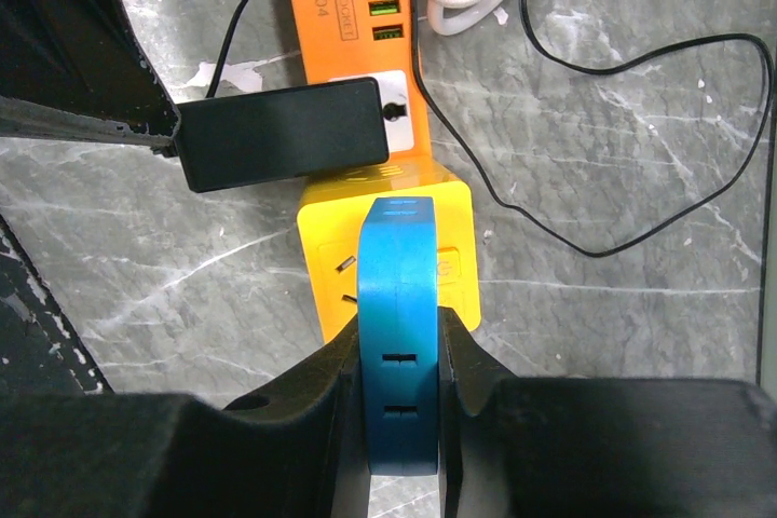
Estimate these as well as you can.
If the blue plug slides right in the image, does the sideways gap between it and the black adapter get smaller?
Answer: no
Which side of the black adapter, right or left, should a spoon go if it must sit between the black adapter and the blue plug in the picture?
Answer: right
